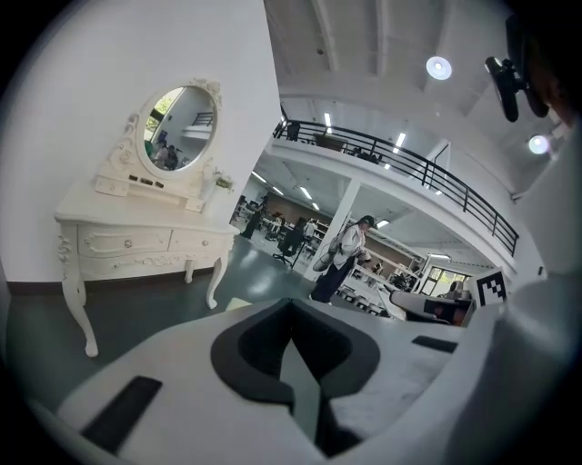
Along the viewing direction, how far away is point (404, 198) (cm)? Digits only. 219.1
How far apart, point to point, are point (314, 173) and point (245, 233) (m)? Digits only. 2.795
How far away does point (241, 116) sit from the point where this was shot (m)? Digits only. 0.886
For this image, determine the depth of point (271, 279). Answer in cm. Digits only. 215.9
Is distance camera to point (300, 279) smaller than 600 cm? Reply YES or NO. YES.
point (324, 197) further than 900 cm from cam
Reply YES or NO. NO.
